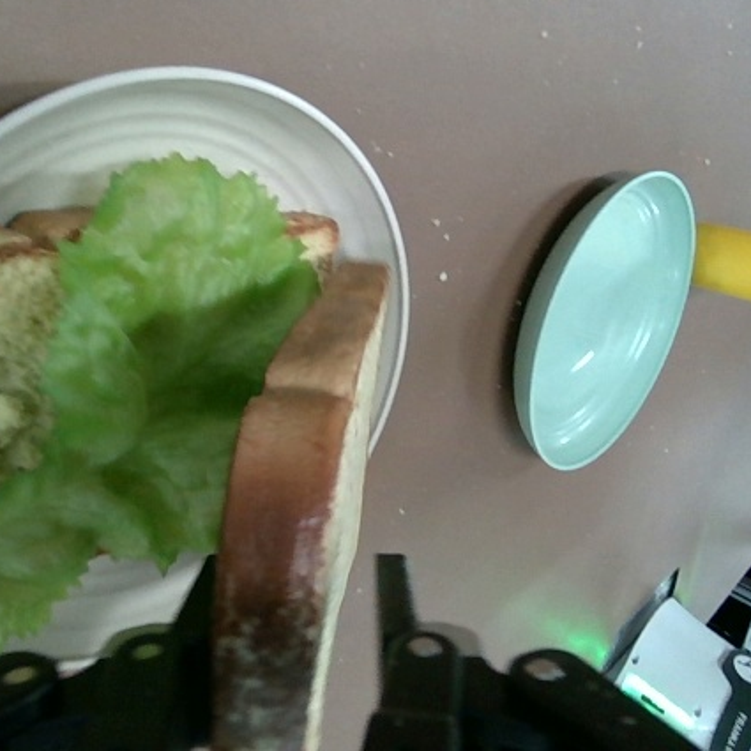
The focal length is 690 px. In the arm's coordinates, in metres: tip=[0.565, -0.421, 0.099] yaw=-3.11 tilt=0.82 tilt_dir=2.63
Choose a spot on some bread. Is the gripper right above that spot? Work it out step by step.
Bread: at (294, 502)
Where the gripper would land: (190, 489)
Offset right in the picture ~ -0.017 m, ignoring height (the point only appears right of the landing spot because of the viewpoint)
Offset up in the picture ~ 0.054 m
Picture right, in the arm's axes = (cos(yaw), sin(yaw)) = (cos(-3.11), sin(-3.11)) = (-1.000, -0.032)
Picture up, in the arm's axes = (-sin(yaw), cos(yaw)) = (0.032, -1.000)
Move = offset right * picture right + offset up * picture up = -0.017 * (-1.000, -0.032) + 0.054 * (0.032, -1.000) = (0.019, -0.053) m
Goal = tip + move = (0.565, -0.421) + (0.019, -0.053) = (0.584, -0.474) m
Distance to move = sqrt(0.019**2 + (-0.053)**2) = 0.056 m
Lined up (within 0.02 m)? 0.056 >= 0.02, so no
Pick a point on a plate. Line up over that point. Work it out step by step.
Plate: at (608, 299)
Where the gripper would land: (190, 489)
Offset right in the picture ~ 0.343 m
Offset up in the picture ~ -0.063 m, ignoring height (the point only appears above the landing spot because of the viewpoint)
Picture right, in the arm's axes = (cos(yaw), sin(yaw)) = (cos(-3.11), sin(-3.11)) = (-1.000, -0.032)
Picture up, in the arm's axes = (-sin(yaw), cos(yaw)) = (0.032, -1.000)
Move = offset right * picture right + offset up * picture up = 0.343 * (-1.000, -0.032) + (-0.063) * (0.032, -1.000) = (-0.345, 0.052) m
Goal = tip + move = (0.565, -0.421) + (-0.345, 0.052) = (0.220, -0.369) m
Distance to move = sqrt((-0.345)**2 + 0.052**2) = 0.349 m
Lined up already (within 0.02 m)? 0.349 >= 0.02, so no
